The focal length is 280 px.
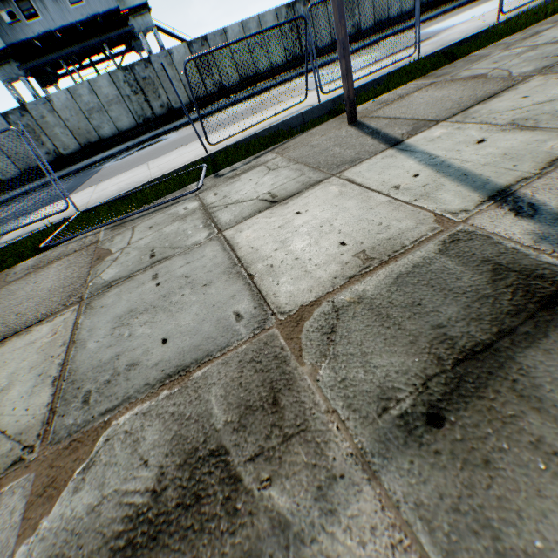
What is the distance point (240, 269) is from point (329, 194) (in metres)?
1.66

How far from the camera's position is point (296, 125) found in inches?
332

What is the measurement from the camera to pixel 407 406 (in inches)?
60.7

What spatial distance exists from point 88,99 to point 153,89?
369 cm

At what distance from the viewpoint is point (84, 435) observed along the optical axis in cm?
205

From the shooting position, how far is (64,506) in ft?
5.59

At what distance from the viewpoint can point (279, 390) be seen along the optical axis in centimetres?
185

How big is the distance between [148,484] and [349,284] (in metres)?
1.94

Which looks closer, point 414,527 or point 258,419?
point 414,527

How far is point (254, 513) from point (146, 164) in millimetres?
10719

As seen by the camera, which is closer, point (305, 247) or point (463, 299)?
point (463, 299)

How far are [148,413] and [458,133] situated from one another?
5.00 metres

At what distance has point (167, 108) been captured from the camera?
18.0 meters

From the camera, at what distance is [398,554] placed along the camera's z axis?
1146 mm

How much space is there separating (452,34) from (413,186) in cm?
1214

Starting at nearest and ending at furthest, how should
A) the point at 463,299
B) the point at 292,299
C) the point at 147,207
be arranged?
1. the point at 463,299
2. the point at 292,299
3. the point at 147,207

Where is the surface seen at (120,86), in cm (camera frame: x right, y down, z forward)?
(-940, -1142, 1658)

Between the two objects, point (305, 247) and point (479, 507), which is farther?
point (305, 247)

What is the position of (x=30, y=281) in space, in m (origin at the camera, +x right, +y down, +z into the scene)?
(-4.21, 0.04, 4.72)

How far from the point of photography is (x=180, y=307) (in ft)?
9.41

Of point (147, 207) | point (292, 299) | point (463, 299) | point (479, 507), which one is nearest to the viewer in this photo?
point (479, 507)

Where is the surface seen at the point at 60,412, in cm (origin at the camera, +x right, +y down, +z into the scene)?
(-179, 110, 229)

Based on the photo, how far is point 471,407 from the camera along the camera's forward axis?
1449mm
